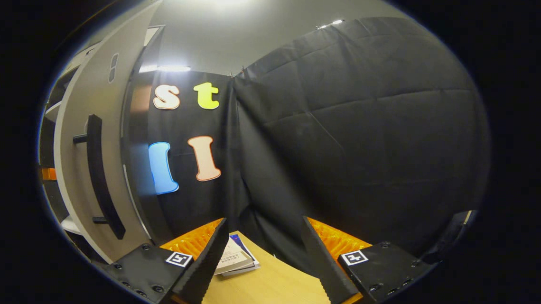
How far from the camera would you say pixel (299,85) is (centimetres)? Approx. 70.0 cm.
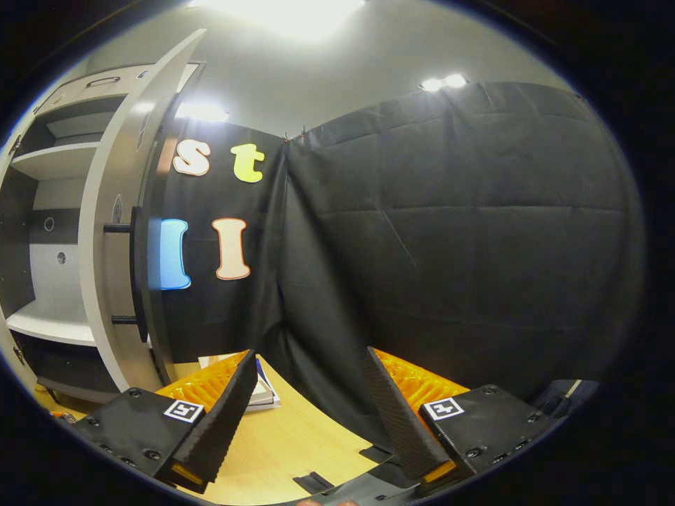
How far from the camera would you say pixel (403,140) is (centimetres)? Approx. 70.7 cm.
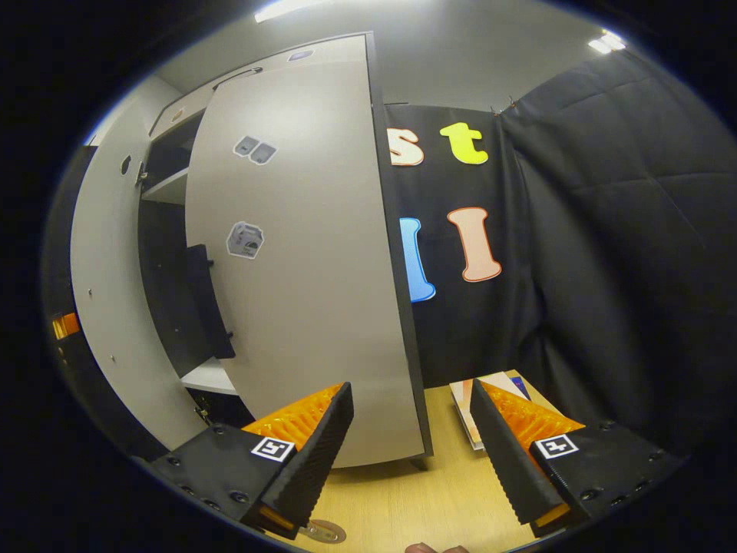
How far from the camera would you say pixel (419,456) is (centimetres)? Approx. 32.0 cm.
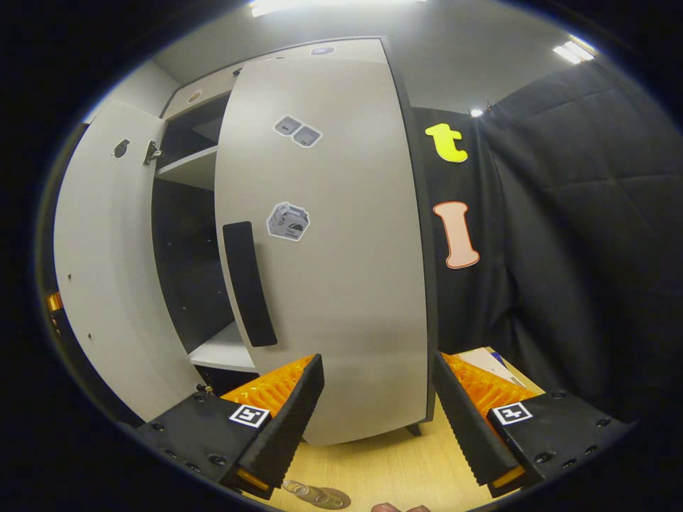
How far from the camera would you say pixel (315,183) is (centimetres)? Approx. 25.4 cm.
